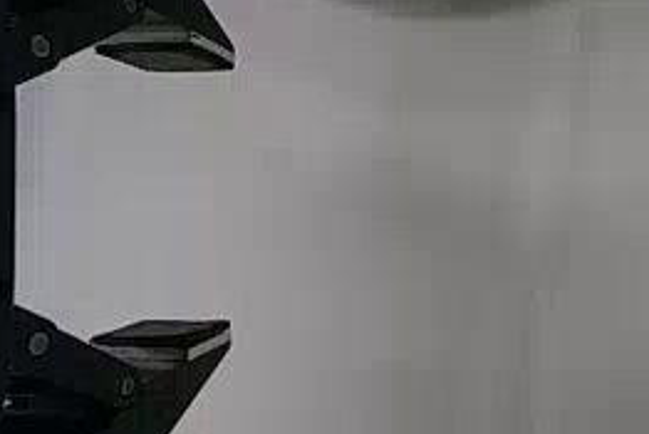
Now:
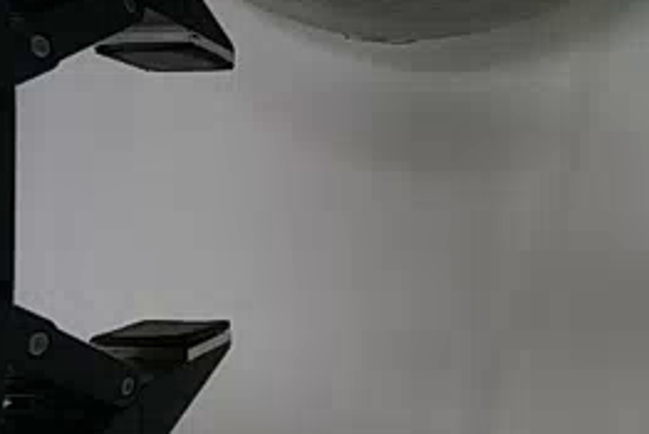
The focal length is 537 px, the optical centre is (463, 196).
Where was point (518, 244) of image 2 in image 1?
[540, 182]
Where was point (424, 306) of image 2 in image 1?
[449, 255]
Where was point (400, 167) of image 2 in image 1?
[416, 114]
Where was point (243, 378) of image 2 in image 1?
[257, 353]
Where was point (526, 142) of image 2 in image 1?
[538, 81]
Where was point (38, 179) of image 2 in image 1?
[50, 154]
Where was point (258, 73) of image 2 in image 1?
[275, 35]
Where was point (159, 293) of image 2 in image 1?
[168, 264]
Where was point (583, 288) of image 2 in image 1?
[611, 223]
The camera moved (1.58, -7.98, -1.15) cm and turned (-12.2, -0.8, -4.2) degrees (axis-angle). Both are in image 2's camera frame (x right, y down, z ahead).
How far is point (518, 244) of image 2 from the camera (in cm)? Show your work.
Same point in image 1: (540, 182)
Lens distortion: small
Corrected for the turn = (540, 182) rotated by (12.2, 0.8, 4.2) degrees = (555, 71)
Disparity in y = 71 - 244 = -173 px
Pixels from centre = 71 - 196 = -125 px
Depth = (focal length × move down - pixels from centre × move ahead) / disparity = (537 × (-7.98) - (-125) × (-1.15)) / (-173) = (-4285.26 - 143.75) / (-173) = -4429.01 / (-173) = 25.6 cm
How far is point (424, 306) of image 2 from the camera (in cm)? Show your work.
Same point in image 1: (449, 255)
Lens distortion: small
Corrected for the turn = (449, 255) rotated by (12.2, 0.8, 4.2) degrees = (456, 139)
Disparity in y = 139 - 306 = -167 px
Pixels from centre = 139 - 196 = -57 px
Depth = (focal length × move down - pixels from centre × move ahead) / disparity = (537 × (-7.98) - (-57) × (-1.15)) / (-167) = (-4285.26 - 65.55) / (-167) = -4350.81 / (-167) = 26.1 cm
